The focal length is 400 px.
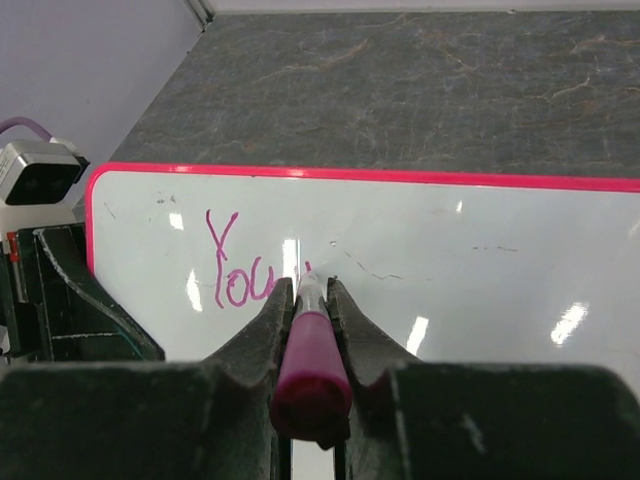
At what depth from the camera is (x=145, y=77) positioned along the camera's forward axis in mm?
734

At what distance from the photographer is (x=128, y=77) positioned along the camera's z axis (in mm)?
709

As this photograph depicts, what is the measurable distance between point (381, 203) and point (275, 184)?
0.202ft

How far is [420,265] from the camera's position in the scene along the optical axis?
203mm

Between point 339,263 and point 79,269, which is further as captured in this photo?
point 79,269

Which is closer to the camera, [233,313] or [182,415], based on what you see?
[182,415]

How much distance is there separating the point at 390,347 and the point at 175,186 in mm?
205

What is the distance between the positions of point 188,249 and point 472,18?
1.548 ft

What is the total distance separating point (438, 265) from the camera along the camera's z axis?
20.0cm

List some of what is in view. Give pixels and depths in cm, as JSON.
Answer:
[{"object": "marker", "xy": [311, 366], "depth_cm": 7.5}]

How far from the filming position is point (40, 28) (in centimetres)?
58.1

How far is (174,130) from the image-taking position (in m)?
0.616

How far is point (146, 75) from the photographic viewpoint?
73.5cm

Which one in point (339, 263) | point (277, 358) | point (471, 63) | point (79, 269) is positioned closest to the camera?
point (277, 358)

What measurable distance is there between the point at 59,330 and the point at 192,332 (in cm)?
10.1

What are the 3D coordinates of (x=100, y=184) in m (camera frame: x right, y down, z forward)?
(-0.152, -0.038, 0.275)

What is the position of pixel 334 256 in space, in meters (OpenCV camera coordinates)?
(0.008, 0.009, 0.220)

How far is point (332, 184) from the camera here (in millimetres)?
215
